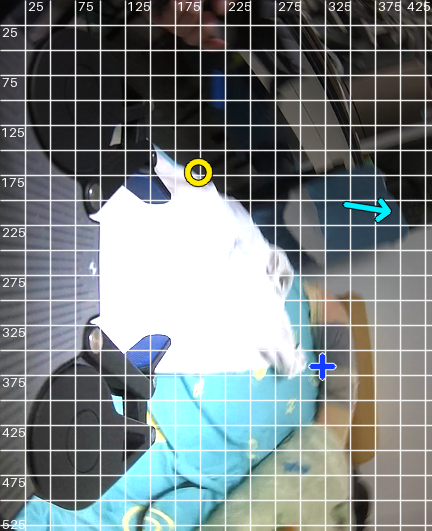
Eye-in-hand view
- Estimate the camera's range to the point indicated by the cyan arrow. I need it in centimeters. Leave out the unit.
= 109.1
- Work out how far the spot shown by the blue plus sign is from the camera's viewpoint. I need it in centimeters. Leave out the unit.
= 73.9
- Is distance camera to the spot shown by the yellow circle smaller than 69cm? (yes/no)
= No
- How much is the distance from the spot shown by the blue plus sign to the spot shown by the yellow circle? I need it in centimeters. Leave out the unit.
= 108.7
